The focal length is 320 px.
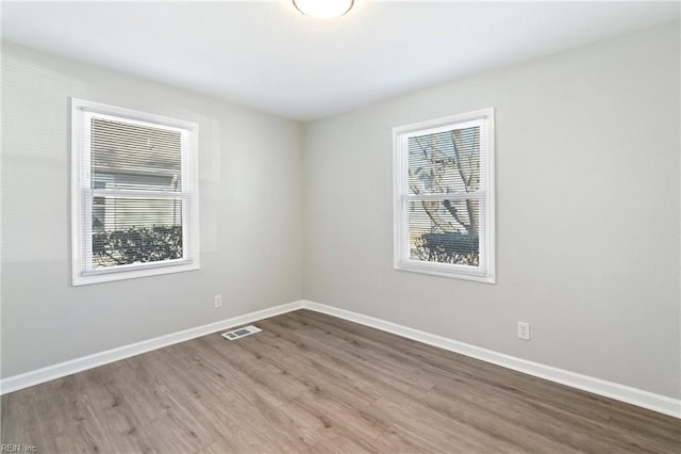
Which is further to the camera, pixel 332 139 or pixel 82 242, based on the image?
pixel 332 139

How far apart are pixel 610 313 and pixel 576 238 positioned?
1.83 ft

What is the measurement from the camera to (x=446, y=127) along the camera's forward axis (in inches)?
120

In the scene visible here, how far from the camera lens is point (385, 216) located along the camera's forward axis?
138 inches

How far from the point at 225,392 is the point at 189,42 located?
2528 mm

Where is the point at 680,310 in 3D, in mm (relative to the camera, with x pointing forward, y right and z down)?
(2016, 2137, 525)

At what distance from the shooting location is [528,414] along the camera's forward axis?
80.2 inches

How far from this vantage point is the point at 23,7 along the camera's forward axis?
6.37ft

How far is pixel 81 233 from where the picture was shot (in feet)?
8.65

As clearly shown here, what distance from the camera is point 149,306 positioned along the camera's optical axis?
3.01 m

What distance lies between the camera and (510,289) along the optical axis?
8.75 feet

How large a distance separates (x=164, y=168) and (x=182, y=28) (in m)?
1.43

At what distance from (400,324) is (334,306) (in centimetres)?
97

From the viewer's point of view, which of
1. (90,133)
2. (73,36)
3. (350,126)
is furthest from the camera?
(350,126)

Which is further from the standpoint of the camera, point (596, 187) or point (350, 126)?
point (350, 126)

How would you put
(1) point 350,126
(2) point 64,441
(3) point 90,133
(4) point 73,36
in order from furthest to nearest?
(1) point 350,126, (3) point 90,133, (4) point 73,36, (2) point 64,441

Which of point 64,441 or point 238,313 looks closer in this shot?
point 64,441

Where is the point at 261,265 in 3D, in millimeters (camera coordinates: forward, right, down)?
(3926, -971, 476)

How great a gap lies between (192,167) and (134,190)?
57cm

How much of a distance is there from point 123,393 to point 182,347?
786 mm

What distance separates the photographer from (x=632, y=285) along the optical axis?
2156 mm

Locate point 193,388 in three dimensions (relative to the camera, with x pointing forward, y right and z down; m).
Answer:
(2.34, -1.08, 1.18)

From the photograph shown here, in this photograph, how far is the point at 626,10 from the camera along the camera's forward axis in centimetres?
193
